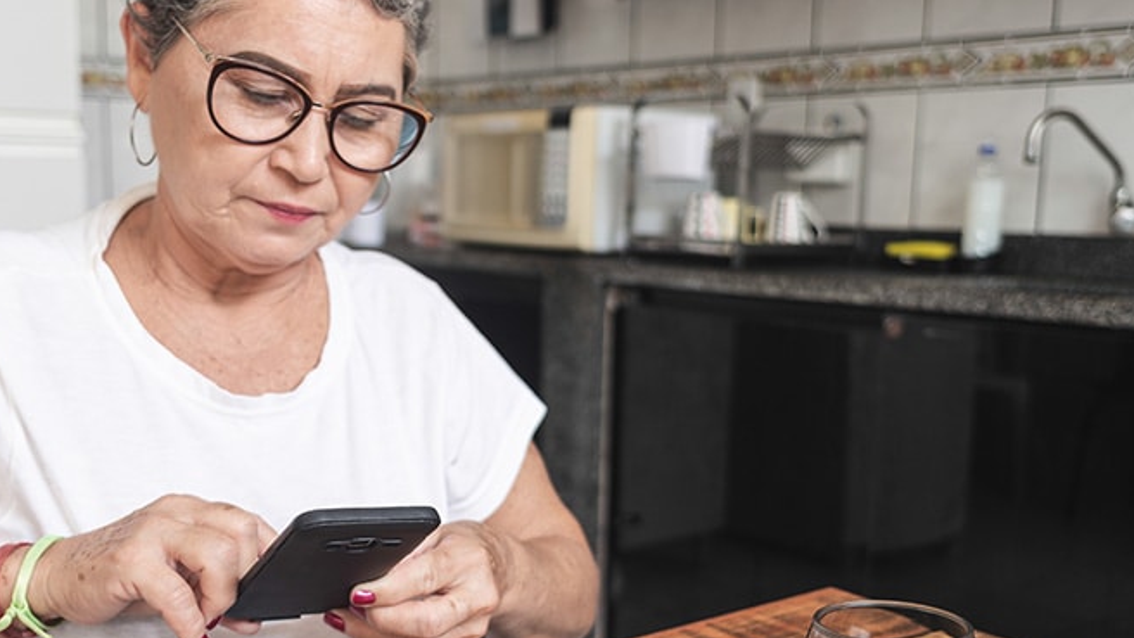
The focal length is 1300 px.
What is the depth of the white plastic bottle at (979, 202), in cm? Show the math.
Opposite edges: (988, 143), (980, 260)
Actual size ≈ 21.9 cm
Size in the image = √((988 - 980)² + (260 - 143)²) = 117 px
Depth = focal length × actual size / size in the image = 1300 × 21.9 / 117 = 243.3 cm
